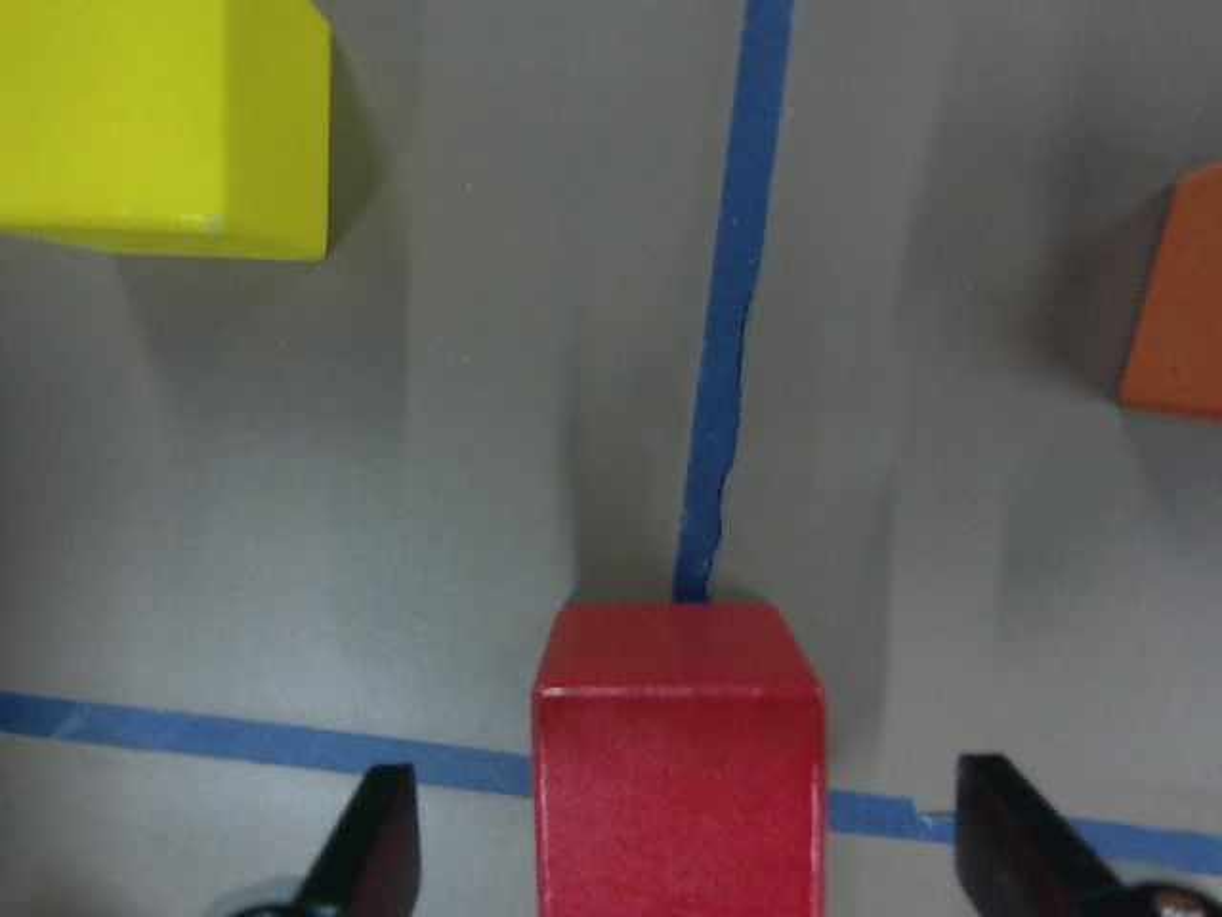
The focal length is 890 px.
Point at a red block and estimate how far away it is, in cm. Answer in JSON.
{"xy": [680, 753], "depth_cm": 14.6}
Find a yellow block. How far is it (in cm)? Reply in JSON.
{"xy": [167, 123], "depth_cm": 13.8}
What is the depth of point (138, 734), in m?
0.203
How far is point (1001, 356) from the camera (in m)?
0.186
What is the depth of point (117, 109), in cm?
13.8
